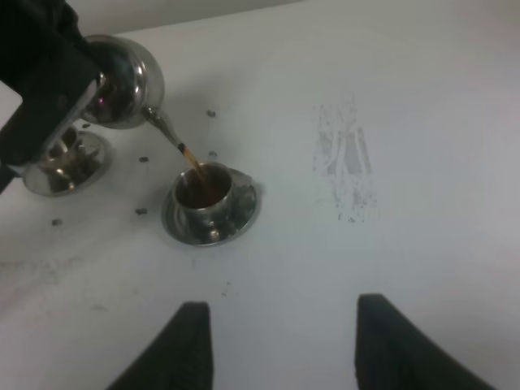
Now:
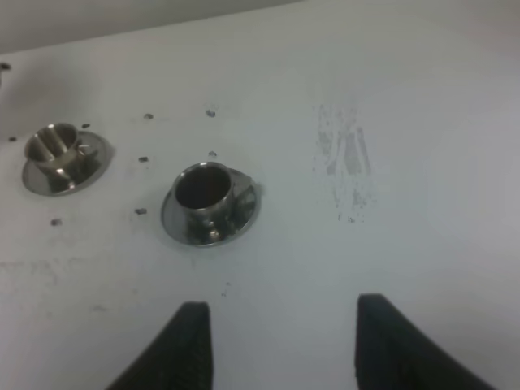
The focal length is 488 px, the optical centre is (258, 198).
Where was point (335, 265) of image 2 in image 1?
[336, 264]
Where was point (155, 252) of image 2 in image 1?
[155, 252]
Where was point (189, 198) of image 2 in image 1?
[189, 198]
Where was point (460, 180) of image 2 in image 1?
[460, 180]
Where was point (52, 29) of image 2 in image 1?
hidden
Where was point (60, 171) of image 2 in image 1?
[60, 171]
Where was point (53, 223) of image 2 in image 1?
[53, 223]
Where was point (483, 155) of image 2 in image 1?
[483, 155]
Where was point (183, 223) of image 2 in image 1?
[183, 222]
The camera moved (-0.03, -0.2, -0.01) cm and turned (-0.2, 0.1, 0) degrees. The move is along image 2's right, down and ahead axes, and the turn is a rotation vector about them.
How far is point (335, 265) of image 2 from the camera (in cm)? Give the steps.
Same point in image 1: (336, 264)
Lens distortion: small
Corrected for the turn = (336, 264) rotated by (0.2, -0.1, 0) degrees = (335, 262)
Shift in y = 262 - 265 = -3 px, too small to triangulate
Depth by eye ≈ 41.3 cm
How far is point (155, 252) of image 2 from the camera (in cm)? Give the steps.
Same point in image 1: (155, 252)
Lens distortion: small
Corrected for the turn = (155, 252) rotated by (0.2, -0.1, 0) degrees = (154, 250)
Shift in y = 250 - 252 = -2 px, too small to triangulate
Depth by eye ≈ 45.2 cm
